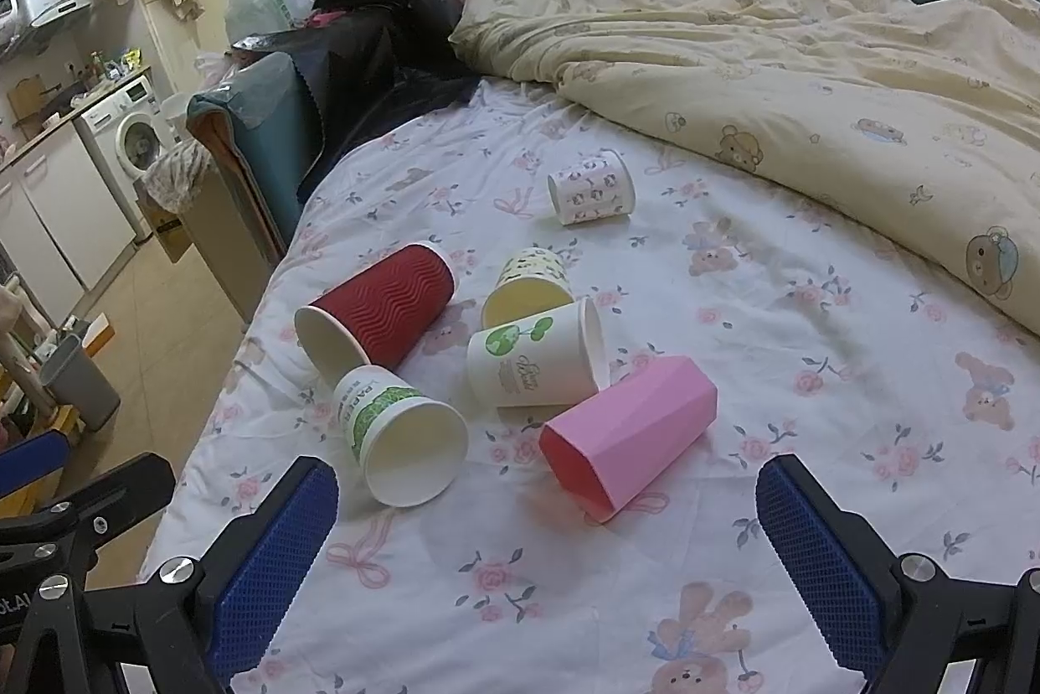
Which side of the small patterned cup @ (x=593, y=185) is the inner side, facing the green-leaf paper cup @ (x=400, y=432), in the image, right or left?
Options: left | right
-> left
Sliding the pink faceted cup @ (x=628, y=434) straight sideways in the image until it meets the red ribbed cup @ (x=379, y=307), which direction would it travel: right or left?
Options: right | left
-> left
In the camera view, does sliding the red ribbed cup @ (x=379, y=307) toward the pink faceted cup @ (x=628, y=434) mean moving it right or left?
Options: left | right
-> right
